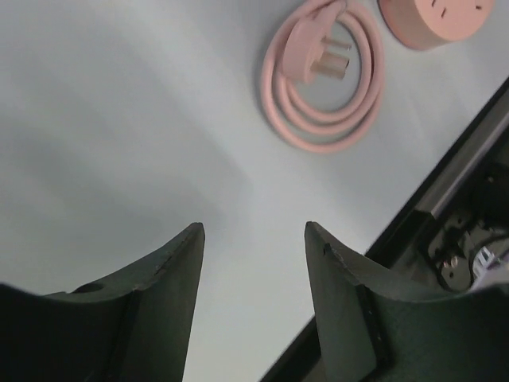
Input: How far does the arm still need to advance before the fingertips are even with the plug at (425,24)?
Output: ~15.8 centimetres
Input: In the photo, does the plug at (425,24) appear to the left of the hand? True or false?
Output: false
